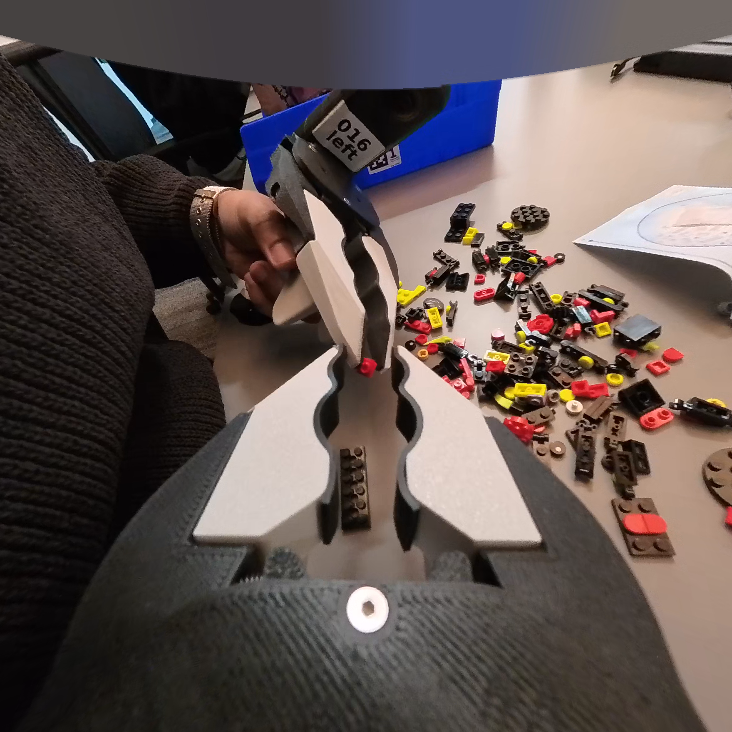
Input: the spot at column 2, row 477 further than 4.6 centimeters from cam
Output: Yes
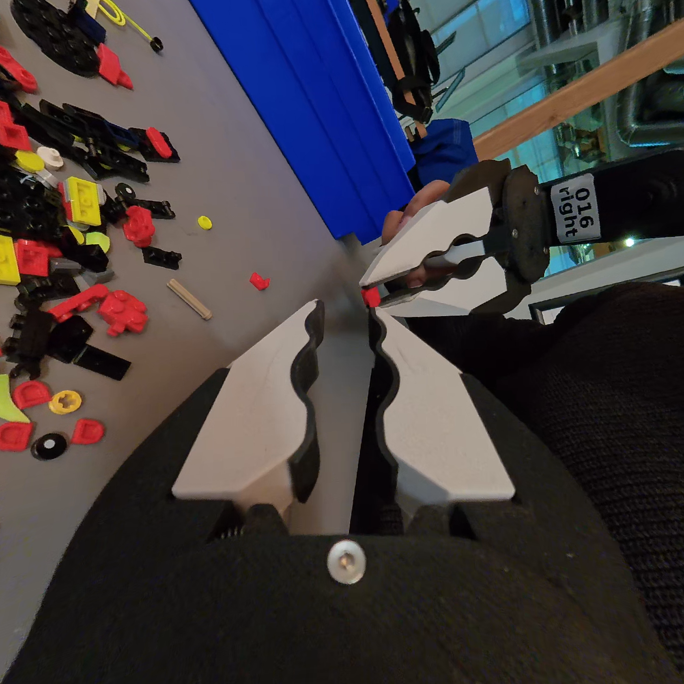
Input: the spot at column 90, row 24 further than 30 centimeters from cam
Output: No
